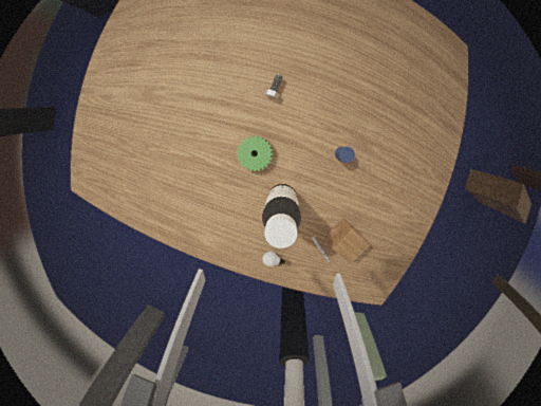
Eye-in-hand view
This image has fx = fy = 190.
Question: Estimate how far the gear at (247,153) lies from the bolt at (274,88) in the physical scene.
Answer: 10 cm

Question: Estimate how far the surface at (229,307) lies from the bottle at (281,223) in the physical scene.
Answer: 144 cm

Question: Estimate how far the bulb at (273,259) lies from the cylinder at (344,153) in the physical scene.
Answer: 20 cm

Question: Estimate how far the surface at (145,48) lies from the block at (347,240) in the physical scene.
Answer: 51 cm

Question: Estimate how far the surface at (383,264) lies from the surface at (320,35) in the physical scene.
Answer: 43 cm

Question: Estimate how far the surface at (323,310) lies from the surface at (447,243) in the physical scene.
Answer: 116 cm

